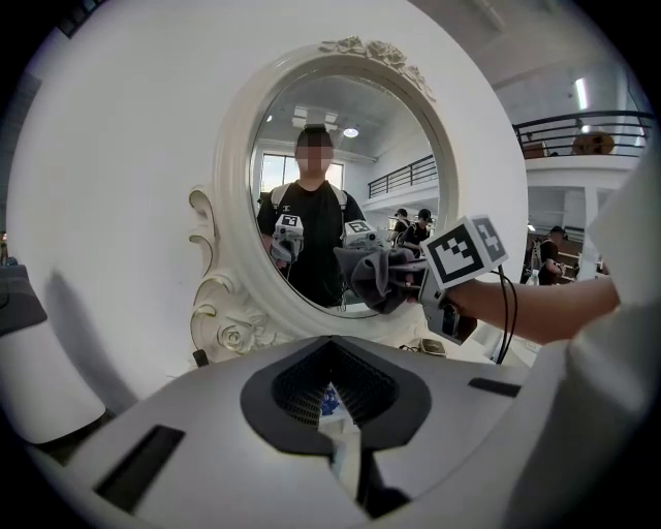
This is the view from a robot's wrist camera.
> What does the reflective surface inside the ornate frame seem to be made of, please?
Silvered glass.
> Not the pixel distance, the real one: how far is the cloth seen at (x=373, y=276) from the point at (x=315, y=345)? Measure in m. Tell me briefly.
Approximately 0.196 m.
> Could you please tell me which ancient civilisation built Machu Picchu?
The Inca.
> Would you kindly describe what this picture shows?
A fisheye view shows an arm with a marker-covered device holding a dark grey cloth against an ornate white oval mirror, which reflects a person in a black shirt with a blurred face.
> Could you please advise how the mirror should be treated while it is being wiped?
Wipe gently, without pressing hard.
